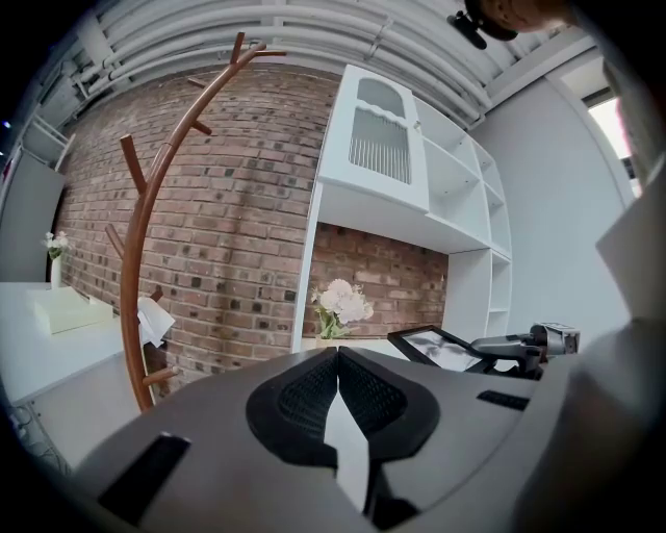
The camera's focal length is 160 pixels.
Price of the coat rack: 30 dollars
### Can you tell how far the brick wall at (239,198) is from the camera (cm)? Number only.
55.3

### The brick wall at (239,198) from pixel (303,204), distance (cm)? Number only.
26.4

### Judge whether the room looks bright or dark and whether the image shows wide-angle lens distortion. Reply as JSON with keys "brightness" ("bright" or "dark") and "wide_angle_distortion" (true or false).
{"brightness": "bright", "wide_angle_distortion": true}

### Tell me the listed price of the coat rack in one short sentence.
The coat rack is listed at 30 dollars.

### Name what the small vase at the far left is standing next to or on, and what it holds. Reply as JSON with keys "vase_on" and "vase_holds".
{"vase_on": "white table", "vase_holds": "white flowers"}

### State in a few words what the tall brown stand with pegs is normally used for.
Hanging coats and hats

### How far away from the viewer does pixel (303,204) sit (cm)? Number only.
61.8

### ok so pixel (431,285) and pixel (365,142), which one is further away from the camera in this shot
pixel (431,285)

